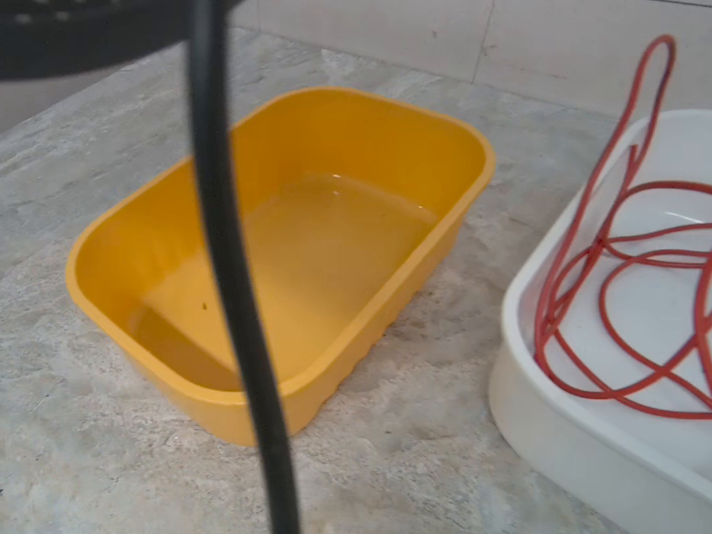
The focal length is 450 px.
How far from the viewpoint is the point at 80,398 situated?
0.753 ft

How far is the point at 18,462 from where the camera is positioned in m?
0.200

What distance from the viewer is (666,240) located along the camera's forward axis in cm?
34.9

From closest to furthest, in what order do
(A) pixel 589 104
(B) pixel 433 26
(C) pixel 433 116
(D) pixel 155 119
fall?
(C) pixel 433 116, (D) pixel 155 119, (A) pixel 589 104, (B) pixel 433 26

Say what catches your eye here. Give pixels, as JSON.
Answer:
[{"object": "thin black cable", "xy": [215, 182]}]

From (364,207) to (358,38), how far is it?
12.46 inches

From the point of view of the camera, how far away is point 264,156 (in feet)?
1.120

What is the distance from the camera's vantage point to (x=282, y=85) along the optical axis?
19.93 inches

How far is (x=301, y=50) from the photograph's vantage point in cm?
57.1

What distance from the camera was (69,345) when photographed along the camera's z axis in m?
0.254

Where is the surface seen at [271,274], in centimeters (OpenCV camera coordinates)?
(-6.0, 0.6, 30.4)

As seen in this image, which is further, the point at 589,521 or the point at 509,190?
the point at 509,190

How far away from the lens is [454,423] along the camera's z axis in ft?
0.797

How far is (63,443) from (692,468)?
0.315 meters

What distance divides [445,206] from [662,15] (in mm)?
258

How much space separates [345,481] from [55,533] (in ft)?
0.479

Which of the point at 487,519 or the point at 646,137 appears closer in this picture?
the point at 487,519

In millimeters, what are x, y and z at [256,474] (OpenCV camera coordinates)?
(-50, 99, 211)
